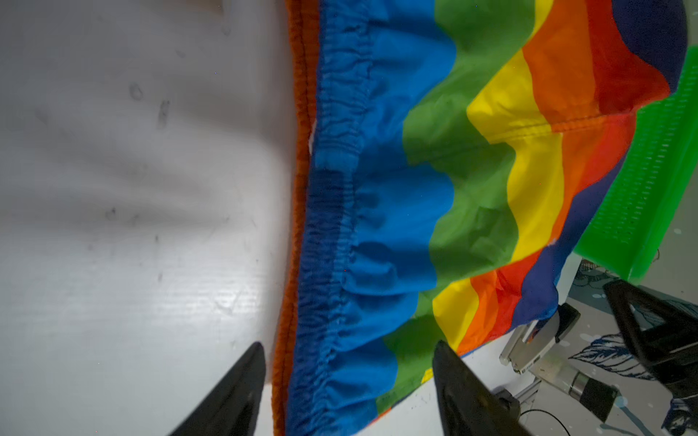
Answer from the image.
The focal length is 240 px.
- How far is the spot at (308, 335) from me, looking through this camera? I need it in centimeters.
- approx. 12.9 centimeters
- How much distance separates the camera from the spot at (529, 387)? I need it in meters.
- approx. 0.613 meters
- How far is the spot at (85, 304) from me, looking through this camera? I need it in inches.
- approx. 4.2 inches
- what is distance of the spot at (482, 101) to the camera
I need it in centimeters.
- approx. 15.4 centimeters
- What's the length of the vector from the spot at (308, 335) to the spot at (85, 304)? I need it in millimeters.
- approx. 99 millimeters
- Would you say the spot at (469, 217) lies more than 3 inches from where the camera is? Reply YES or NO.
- YES
